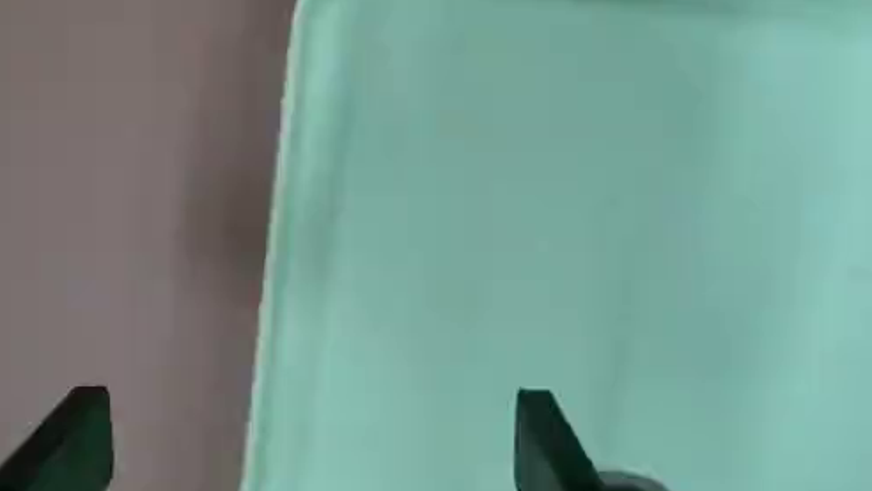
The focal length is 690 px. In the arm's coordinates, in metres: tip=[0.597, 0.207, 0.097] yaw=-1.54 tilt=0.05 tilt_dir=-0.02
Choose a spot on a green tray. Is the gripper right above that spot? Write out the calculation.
Green tray: pixel (605, 179)
Spot straight below the gripper: (334, 300)
Offset right in the image ~ 0.095 m
Offset up in the image ~ 0.043 m
Image right, in the arm's axes = (cos(yaw), sin(yaw)) = (cos(-1.54), sin(-1.54)) = (0.031, -1.000)
Image up, in the arm's axes = (-sin(yaw), cos(yaw)) = (1.000, 0.031)
Move = offset right * image right + offset up * image up = 0.095 * (0.031, -1.000) + 0.043 * (1.000, 0.031) = (0.046, -0.094) m
Goal = tip + move = (0.597, 0.207) + (0.046, -0.094) = (0.643, 0.113) m
Length of the move = sqrt(0.046**2 + (-0.094)**2) = 0.105 m
Lined up (within 0.02 m)? 0.105 >= 0.02, so no
